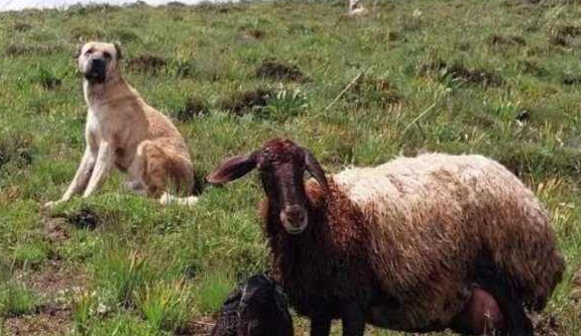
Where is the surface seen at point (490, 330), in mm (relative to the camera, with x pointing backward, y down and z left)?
(-5045, 964, -1182)

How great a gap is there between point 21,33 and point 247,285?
1551 cm

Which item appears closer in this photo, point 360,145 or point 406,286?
point 406,286

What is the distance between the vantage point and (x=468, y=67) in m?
15.0

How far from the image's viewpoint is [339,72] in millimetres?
14447

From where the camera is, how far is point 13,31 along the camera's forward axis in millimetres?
18903

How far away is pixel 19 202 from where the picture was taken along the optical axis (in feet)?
26.4

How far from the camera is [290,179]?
422 cm

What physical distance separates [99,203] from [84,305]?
2406 millimetres

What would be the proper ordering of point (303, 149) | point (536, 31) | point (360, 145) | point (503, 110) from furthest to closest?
point (536, 31) > point (503, 110) > point (360, 145) > point (303, 149)

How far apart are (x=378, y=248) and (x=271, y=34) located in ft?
49.5

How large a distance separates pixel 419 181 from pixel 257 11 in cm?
1925

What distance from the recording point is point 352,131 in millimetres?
10593

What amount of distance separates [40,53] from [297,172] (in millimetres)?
12967

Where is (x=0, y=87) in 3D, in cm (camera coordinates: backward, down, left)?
(-1334, -128, 462)

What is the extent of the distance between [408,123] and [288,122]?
1584 mm

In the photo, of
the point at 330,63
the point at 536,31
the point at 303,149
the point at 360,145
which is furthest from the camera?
the point at 536,31

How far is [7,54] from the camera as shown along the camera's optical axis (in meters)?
16.1

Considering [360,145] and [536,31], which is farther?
[536,31]

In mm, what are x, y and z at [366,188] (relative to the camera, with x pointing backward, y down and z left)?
(-5051, 124, -448)

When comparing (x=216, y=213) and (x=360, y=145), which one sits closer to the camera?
(x=216, y=213)

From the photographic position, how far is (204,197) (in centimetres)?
821

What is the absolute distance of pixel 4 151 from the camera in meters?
9.93
